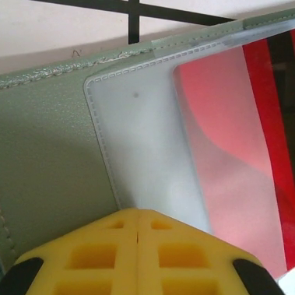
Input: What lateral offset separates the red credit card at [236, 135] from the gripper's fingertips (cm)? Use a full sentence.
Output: The lateral shift required before the jaws line up with the red credit card at [236, 135] is 3.3 cm right.
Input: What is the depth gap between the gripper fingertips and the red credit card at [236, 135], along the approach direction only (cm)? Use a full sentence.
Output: The along-axis distance from the fingertips to the red credit card at [236, 135] works out to 2.0 cm.
